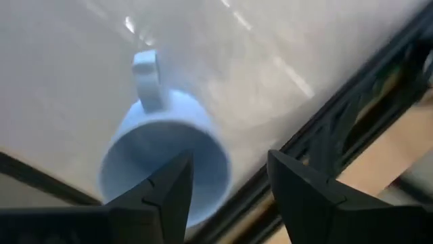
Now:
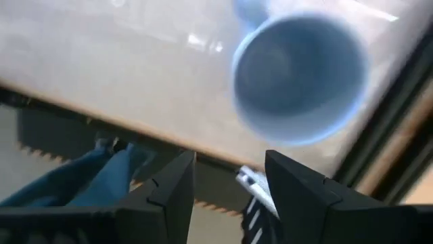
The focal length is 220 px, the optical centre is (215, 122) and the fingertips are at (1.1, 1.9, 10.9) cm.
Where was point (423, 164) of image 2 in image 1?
[273, 228]
